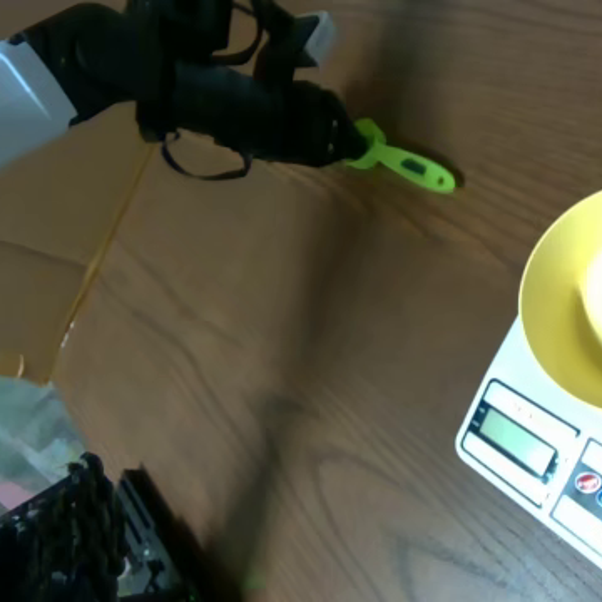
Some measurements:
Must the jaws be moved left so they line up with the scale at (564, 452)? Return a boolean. false
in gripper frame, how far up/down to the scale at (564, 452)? 5.9 inches down
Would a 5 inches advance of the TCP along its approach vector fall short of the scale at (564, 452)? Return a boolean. true
